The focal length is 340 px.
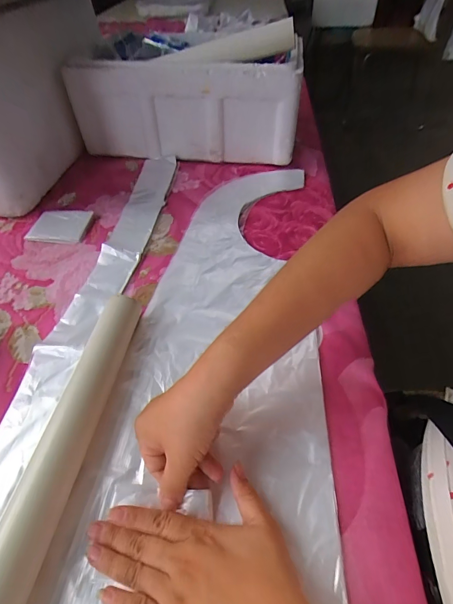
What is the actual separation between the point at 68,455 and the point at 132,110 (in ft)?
1.724

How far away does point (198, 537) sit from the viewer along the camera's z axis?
241 mm

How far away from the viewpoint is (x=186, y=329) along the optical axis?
1.255ft

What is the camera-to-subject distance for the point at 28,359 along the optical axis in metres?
0.365

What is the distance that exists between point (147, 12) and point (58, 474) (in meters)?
1.813

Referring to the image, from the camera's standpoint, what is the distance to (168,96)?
0.549 metres

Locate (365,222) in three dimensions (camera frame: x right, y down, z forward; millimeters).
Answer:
(115, -65, 278)

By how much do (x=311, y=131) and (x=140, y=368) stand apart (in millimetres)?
675

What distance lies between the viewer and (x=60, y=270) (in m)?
0.455

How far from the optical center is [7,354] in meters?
0.371

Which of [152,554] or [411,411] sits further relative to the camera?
[411,411]

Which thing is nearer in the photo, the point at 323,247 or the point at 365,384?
the point at 323,247

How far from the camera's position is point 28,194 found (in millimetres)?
524

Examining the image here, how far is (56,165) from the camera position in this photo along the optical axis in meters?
0.575

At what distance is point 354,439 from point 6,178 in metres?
0.560

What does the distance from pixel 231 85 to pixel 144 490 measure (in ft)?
1.895

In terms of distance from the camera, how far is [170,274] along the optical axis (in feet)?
1.431

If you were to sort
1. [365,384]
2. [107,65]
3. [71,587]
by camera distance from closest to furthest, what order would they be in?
[71,587]
[365,384]
[107,65]

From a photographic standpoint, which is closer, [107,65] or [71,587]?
[71,587]

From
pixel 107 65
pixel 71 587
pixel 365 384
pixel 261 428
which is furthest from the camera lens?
pixel 107 65

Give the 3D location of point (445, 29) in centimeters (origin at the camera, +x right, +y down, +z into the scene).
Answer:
(129.1, -160.8, 198.2)

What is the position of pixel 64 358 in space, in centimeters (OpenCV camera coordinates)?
(-17.2, 6.0, 35.7)

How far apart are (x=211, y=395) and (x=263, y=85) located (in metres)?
0.498
